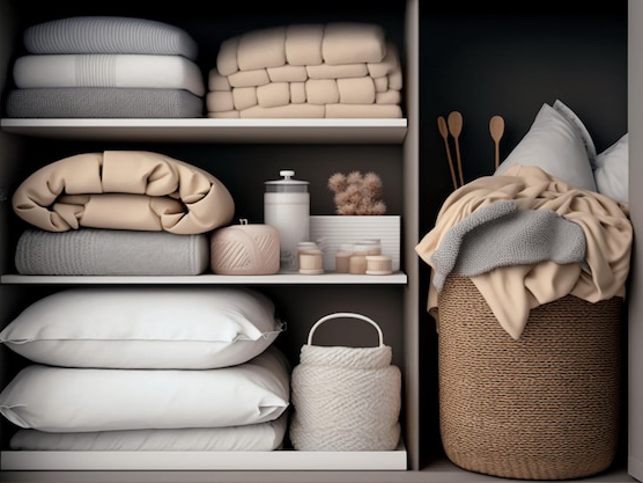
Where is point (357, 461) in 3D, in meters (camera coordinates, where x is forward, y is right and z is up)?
(2.02, 0.09, -0.55)

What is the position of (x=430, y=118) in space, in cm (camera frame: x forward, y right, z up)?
(243, 33, 37)

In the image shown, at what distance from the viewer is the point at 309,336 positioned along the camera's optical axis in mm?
2238

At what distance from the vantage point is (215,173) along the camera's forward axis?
245cm

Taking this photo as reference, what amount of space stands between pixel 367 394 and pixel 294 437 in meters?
0.23

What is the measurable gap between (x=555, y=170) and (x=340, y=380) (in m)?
0.78

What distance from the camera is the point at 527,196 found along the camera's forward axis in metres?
1.90

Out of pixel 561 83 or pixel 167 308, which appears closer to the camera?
pixel 167 308

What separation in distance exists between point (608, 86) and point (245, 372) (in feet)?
4.48

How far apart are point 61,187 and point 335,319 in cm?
89

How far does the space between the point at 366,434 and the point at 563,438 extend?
1.55ft

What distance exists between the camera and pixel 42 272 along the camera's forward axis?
2.06m

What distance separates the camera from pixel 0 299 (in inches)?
81.1

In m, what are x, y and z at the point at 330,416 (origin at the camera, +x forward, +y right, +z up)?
(2.04, 0.02, -0.44)

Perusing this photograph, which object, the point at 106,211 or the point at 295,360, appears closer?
the point at 106,211

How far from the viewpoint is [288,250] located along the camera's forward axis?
7.32 ft

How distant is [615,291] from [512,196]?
0.31 metres

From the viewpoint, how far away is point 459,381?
1.95 m

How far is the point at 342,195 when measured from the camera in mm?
2295

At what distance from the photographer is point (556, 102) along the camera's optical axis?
237cm

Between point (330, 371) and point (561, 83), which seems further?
point (561, 83)
